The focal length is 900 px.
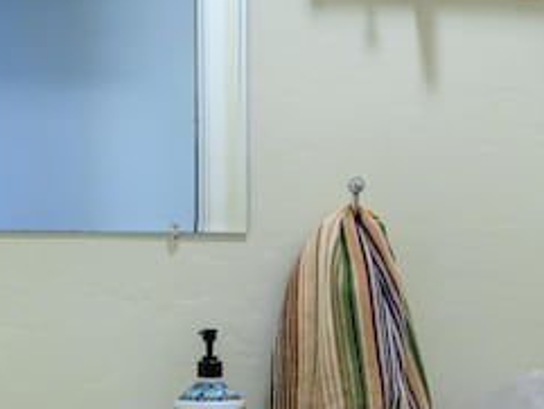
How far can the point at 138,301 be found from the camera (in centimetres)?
120

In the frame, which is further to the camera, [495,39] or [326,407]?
[495,39]

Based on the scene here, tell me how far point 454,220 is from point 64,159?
0.54 m

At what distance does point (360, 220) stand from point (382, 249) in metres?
0.05

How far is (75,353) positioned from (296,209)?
0.36m

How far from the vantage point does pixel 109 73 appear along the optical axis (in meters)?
1.22

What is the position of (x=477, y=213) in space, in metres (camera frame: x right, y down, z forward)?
(0.29, 0.01, 1.29)

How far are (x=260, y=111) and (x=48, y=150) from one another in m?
0.29

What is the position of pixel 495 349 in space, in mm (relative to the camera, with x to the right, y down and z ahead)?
(318, 206, 1276)

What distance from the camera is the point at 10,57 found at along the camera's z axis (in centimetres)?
120

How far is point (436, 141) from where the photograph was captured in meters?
1.29

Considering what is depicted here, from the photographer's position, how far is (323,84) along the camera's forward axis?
128cm

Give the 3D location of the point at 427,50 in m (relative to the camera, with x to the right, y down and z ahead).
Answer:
(0.22, -0.21, 1.31)

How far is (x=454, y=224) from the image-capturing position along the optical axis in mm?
1285

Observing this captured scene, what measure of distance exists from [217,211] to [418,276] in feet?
0.98

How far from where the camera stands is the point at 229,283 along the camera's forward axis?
4.00ft

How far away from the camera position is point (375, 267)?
1.16m

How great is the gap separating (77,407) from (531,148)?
0.73 m

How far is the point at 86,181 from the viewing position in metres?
1.20
